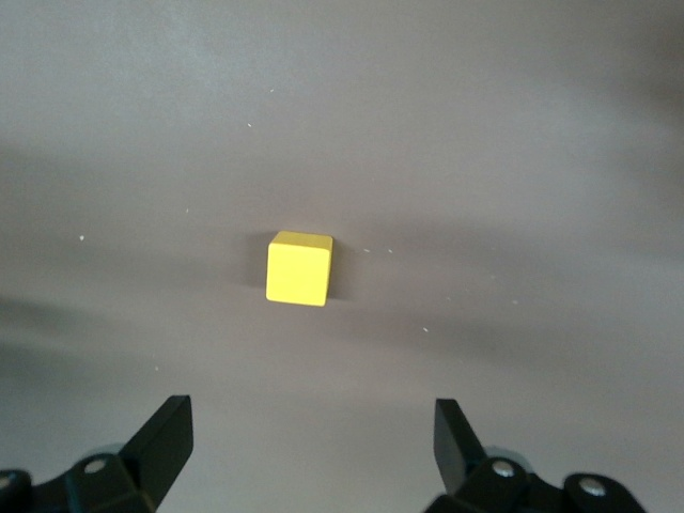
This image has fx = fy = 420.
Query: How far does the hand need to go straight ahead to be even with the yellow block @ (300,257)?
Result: Looks like 17.6 centimeters.
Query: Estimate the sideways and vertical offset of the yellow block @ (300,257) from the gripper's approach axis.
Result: You'd move 2.3 centimeters left and 4.1 centimeters up.
